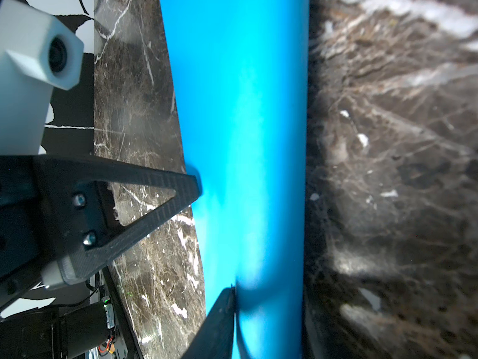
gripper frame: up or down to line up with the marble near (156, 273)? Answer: down
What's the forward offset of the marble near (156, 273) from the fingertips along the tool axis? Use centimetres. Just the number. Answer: 9.6
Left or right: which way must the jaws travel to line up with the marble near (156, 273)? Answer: left
